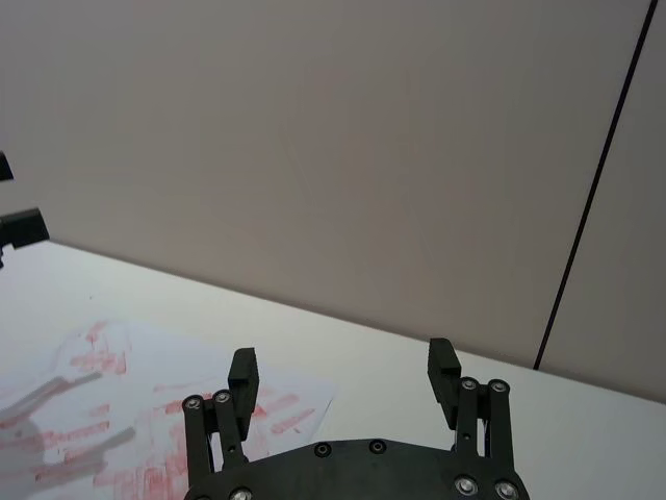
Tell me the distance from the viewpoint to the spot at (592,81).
30 centimeters

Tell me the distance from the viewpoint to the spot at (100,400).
36 centimeters

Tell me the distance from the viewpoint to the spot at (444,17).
32 centimeters

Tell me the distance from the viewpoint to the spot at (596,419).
36 centimeters

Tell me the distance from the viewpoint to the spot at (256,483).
10 centimeters

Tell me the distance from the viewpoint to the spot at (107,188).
54 centimeters

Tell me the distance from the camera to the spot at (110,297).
50 centimeters

